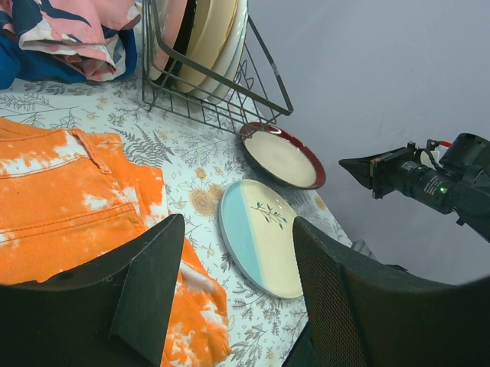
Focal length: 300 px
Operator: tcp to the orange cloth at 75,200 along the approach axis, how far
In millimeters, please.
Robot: around 80 mm
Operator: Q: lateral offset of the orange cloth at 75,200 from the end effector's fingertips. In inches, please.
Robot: left 5.8 in
